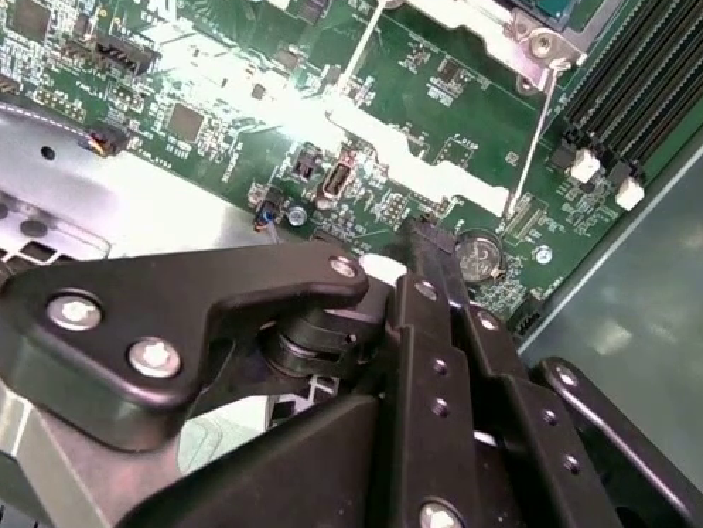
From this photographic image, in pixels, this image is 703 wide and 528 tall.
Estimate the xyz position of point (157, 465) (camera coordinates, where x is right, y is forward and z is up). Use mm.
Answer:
(-25, 71, -25)

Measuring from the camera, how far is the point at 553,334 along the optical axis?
226 mm

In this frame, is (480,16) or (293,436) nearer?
(293,436)

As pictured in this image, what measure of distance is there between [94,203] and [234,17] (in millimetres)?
105

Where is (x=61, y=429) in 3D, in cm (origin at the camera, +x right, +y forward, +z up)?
(-3.6, 6.9, -2.0)

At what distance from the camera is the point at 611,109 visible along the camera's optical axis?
7.59 inches

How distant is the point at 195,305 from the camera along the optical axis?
8.5cm

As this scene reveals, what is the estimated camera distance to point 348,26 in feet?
0.62

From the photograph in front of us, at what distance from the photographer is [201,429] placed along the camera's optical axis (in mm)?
173

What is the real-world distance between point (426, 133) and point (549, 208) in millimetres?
58

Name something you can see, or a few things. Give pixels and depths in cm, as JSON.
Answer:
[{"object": "silvery cpu cover", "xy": [471, 4], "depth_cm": 17.7}]

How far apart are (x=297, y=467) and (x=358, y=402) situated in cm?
1.9

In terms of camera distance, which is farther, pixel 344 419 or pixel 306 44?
pixel 306 44

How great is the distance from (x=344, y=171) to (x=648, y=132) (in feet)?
0.36

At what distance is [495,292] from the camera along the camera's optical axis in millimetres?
237

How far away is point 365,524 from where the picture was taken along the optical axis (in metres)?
0.07

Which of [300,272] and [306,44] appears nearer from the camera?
[300,272]

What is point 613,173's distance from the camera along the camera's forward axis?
0.617 ft
